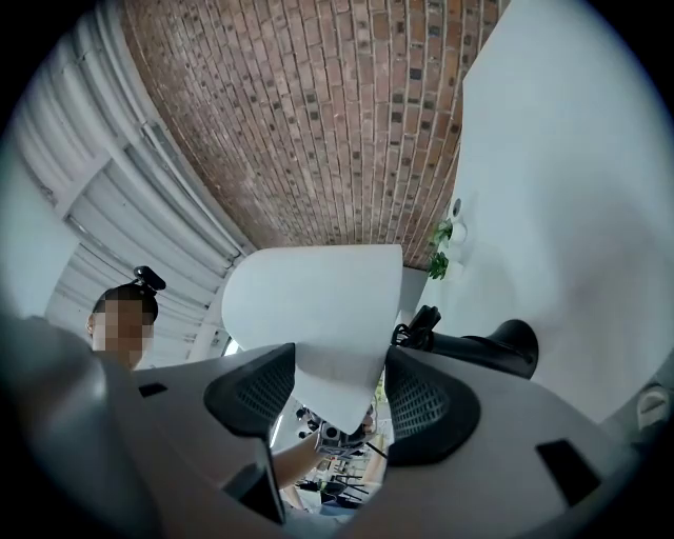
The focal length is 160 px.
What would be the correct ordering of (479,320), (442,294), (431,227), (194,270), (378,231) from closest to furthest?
(479,320), (442,294), (431,227), (378,231), (194,270)

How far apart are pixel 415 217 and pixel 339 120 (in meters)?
0.681

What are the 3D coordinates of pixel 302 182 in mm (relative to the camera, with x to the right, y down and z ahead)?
(-220, -544, 932)

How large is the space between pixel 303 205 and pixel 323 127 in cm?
58.4

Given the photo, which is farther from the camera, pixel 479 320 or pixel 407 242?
pixel 407 242

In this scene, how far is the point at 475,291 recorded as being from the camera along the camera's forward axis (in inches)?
10.45

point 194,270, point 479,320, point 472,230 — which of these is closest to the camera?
point 479,320

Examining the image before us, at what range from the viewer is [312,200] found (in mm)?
1051

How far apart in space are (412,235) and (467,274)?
0.796 m

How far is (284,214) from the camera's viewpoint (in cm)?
127.3

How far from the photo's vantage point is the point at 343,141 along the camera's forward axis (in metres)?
0.641

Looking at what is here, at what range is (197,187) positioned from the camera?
3.707 feet

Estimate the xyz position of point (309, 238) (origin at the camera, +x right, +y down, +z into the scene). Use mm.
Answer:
(-270, -279, 1494)

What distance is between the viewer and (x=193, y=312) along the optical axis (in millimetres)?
1645

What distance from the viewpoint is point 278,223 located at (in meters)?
1.422

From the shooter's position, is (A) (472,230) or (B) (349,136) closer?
(A) (472,230)

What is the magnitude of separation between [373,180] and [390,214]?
25.5cm

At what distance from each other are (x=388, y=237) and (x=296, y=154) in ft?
2.713

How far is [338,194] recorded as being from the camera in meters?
0.942

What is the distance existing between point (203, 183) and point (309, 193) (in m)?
1.170

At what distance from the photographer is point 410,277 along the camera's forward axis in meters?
1.205

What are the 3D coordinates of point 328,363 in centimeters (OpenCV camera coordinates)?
(-0.6, 6.0, 9.0)

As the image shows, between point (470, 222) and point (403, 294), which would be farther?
point (403, 294)
